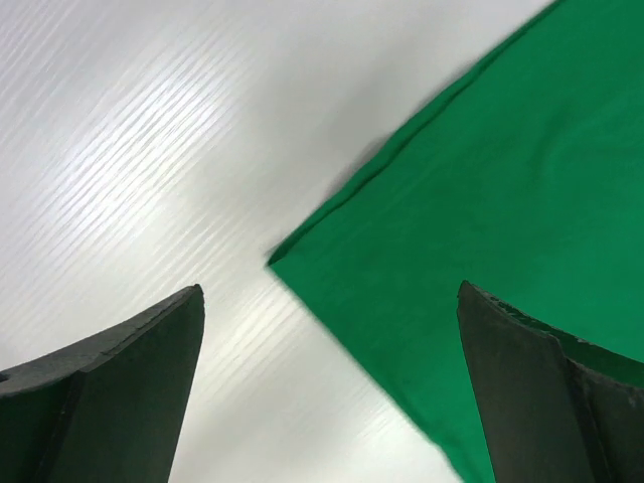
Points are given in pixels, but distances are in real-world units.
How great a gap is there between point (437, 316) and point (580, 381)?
0.590 ft

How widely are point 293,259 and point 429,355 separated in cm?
10.3

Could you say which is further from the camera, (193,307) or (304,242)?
(304,242)

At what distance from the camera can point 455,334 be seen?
25.7cm

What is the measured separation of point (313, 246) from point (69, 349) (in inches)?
5.71

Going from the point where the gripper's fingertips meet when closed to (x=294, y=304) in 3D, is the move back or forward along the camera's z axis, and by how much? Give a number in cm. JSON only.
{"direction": "forward", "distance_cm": 8.7}

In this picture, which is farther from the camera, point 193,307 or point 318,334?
point 318,334

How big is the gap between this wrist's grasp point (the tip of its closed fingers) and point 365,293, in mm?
94

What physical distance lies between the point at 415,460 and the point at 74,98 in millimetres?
281

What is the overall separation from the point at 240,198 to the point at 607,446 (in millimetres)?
180

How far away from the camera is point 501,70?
0.214 meters

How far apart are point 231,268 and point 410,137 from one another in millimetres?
113

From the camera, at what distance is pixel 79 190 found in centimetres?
20.4

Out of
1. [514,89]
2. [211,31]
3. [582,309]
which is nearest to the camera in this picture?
[211,31]

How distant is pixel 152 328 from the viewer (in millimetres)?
107

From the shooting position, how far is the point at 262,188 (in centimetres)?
21.6

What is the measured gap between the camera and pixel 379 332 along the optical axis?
0.818ft

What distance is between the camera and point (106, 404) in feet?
0.280

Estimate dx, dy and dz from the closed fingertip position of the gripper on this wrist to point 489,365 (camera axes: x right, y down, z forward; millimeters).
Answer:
(43, 15, -32)

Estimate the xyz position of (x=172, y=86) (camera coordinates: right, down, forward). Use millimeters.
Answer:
(-67, -69, 197)

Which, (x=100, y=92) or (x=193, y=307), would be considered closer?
(x=193, y=307)

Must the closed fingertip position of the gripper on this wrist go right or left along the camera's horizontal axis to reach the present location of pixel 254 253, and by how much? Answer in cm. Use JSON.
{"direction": "left", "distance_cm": 3.8}

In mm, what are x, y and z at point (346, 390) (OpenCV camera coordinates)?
(15, 89, 258)

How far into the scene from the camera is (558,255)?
251 millimetres

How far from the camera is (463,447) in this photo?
28.5cm

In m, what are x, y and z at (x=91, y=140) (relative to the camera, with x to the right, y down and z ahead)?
(-0.104, -0.045, 0.199)

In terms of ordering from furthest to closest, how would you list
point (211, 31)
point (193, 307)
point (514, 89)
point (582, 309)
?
point (582, 309)
point (514, 89)
point (211, 31)
point (193, 307)
